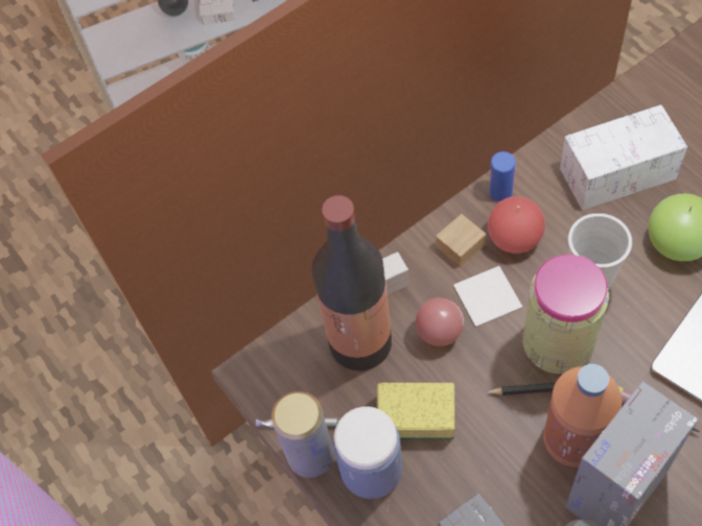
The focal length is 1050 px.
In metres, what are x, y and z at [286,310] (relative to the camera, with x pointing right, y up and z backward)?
(-0.121, -0.090, -1.977)

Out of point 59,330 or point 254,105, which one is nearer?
point 254,105

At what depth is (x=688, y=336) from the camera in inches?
47.94

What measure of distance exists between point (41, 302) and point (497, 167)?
56.73 inches

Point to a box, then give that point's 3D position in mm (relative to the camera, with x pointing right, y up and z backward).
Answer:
[622,157], at (330, 129, -1275)

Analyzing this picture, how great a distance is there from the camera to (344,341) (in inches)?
46.31

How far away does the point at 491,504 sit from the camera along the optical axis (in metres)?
1.152

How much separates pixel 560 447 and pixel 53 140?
72.89 inches

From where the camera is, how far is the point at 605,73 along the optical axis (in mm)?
2154

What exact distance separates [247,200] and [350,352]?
503 mm

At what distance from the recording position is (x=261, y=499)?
2131mm

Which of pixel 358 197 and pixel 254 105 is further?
pixel 358 197

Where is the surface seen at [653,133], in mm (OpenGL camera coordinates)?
(372, 160, -1288)

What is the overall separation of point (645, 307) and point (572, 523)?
0.318m

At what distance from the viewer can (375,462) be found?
107.0 cm

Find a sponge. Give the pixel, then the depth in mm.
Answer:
[419, 409], 1176 mm

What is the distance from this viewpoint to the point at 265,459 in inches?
85.50

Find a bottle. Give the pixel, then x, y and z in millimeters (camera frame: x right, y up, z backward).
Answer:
(351, 290), at (1, -28, -1074)

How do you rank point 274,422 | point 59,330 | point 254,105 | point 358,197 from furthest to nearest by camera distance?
point 59,330 → point 358,197 → point 254,105 → point 274,422

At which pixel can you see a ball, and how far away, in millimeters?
(439, 321), 1206 millimeters

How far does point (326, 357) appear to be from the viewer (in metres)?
1.255
